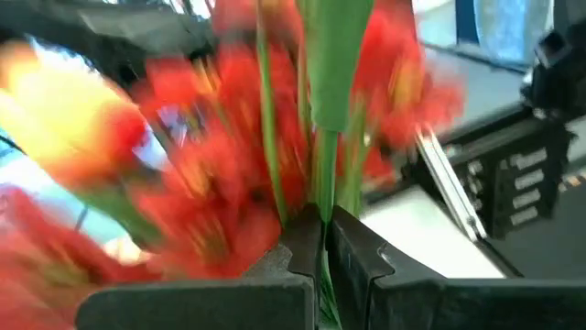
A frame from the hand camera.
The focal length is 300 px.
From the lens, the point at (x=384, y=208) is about 0.391 m away.
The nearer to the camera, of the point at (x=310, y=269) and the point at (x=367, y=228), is the point at (x=310, y=269).
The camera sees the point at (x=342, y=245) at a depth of 0.078 m.
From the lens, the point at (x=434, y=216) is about 0.356 m away.
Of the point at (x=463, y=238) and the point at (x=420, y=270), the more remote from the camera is the point at (x=463, y=238).
